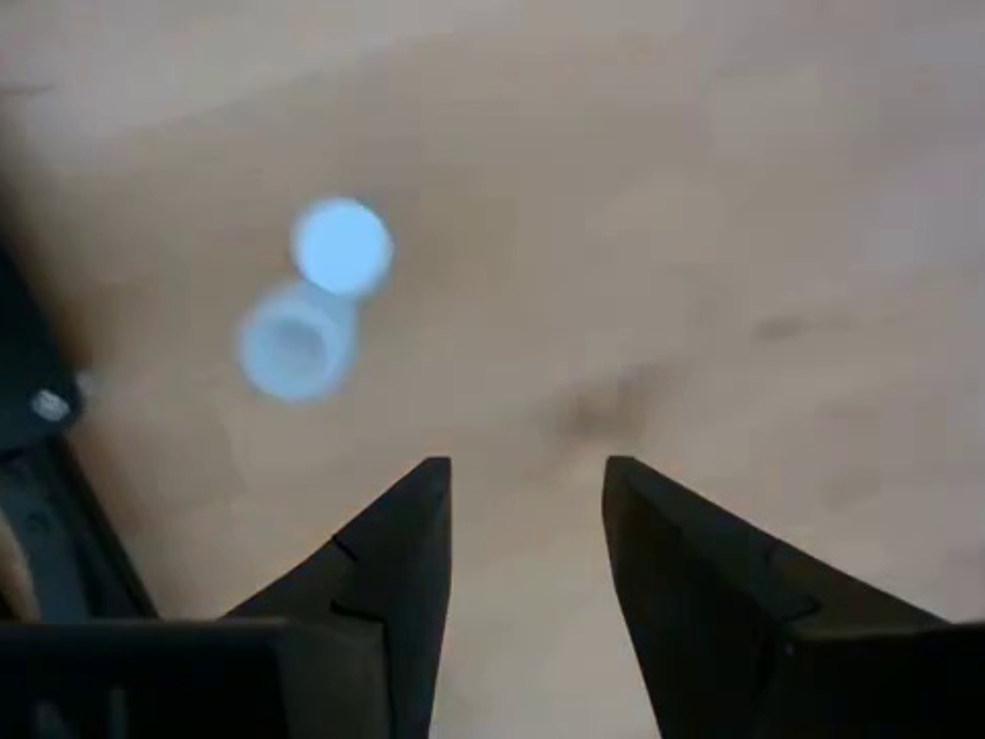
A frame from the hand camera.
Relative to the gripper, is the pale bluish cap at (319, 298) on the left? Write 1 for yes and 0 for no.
1

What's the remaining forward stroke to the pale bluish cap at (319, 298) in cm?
10 centimetres.

